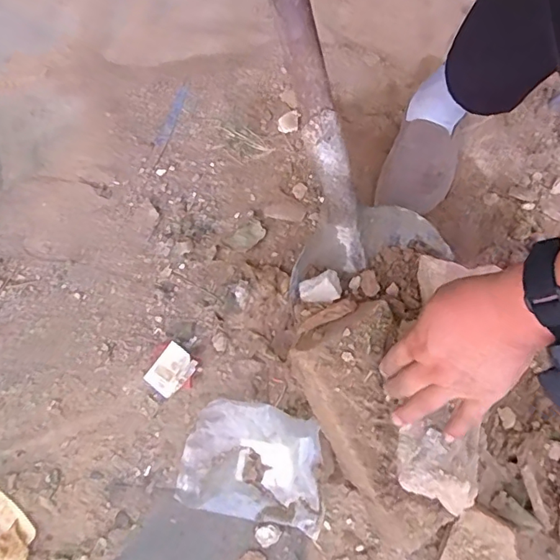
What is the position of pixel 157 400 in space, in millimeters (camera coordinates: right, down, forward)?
(-147, 144, 621)

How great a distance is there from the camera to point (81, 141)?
0.737 metres

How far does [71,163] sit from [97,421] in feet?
1.206

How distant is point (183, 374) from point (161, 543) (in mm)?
178

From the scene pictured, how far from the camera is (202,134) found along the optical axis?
745 millimetres

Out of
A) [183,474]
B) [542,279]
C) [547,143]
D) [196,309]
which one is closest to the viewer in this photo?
[542,279]

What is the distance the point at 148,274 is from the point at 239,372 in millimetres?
182

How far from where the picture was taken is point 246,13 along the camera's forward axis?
78.7cm

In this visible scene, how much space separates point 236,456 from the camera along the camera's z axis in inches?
23.44

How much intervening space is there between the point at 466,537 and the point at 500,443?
127 millimetres

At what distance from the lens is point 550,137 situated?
737 millimetres

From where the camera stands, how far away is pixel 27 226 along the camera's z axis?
2.299 ft

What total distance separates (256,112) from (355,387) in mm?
457

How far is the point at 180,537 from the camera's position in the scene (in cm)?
57.3

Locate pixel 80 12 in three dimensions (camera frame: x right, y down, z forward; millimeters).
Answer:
(-310, -416, 754)

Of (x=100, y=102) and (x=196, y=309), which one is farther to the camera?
(x=100, y=102)

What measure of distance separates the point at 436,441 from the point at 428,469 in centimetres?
2.7

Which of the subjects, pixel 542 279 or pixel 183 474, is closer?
pixel 542 279

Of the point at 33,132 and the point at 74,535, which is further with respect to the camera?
the point at 33,132

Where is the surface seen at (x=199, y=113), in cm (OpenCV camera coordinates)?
(-12.4, -25.8, 75.5)

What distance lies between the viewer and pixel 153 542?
1.876ft

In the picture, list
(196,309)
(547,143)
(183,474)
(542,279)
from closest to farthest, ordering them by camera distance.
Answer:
(542,279), (183,474), (196,309), (547,143)

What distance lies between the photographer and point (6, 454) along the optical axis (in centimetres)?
60.4
